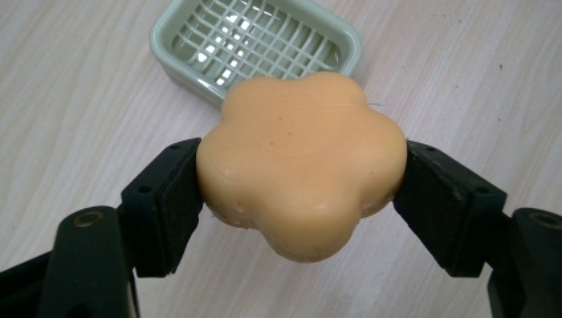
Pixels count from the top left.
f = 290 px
Input: Between the orange flower-shaped soap at 301,170 and the spot at 84,117, which is nearer the lens? Answer in a sentence.
Output: Of the spot at 84,117 and the orange flower-shaped soap at 301,170, nearest the camera position is the orange flower-shaped soap at 301,170.
Input: If I'm looking through this camera, how far away is the pale green soap dish at 256,45 in centimeters? Round it. Answer in a sentence.
Output: The range from the camera to the pale green soap dish at 256,45 is 20 centimetres.
Input: From the camera, how far is the spot at 400,74 in centimeters? Round it. Answer in a sentence.
Output: The distance from the camera to the spot at 400,74 comes out to 21 centimetres.
Input: What distance is the spot at 208,85 from the camera at in centimeters? Round it. Answer in a sentence.
Output: The spot at 208,85 is at a depth of 17 centimetres.
